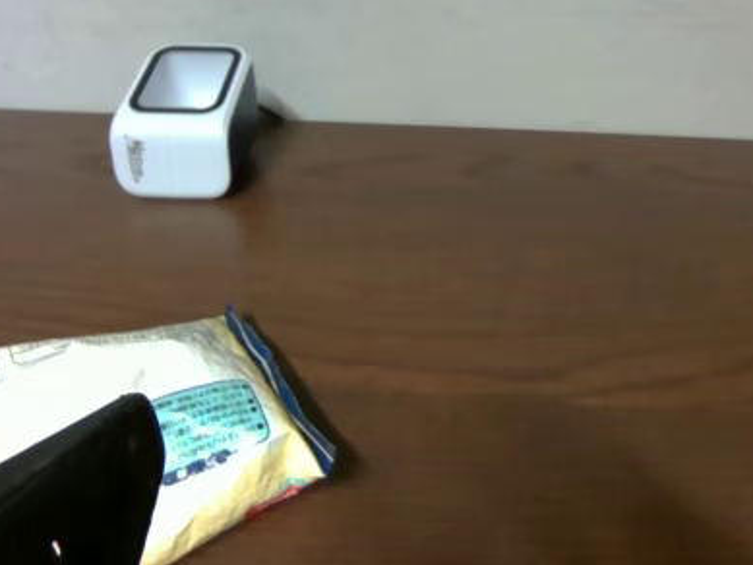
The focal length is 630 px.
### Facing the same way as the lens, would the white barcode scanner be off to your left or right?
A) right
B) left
B) left

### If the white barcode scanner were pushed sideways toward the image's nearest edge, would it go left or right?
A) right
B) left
B) left

